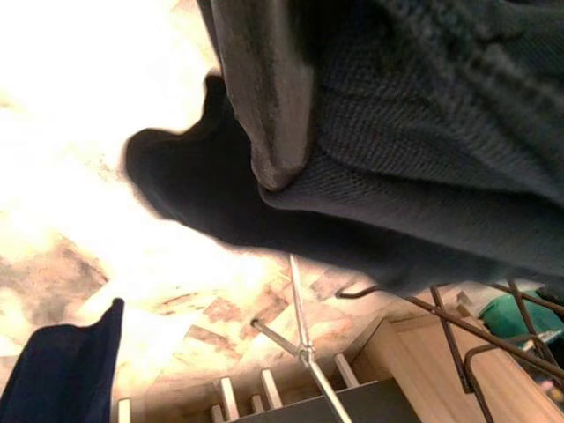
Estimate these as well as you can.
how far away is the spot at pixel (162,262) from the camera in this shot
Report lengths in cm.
98.0
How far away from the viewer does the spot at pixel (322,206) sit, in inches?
3.1
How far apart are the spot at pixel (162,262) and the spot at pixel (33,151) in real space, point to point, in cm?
41.5
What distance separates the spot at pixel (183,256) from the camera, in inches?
39.1
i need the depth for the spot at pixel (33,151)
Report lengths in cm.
69.8
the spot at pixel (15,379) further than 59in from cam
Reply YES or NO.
NO
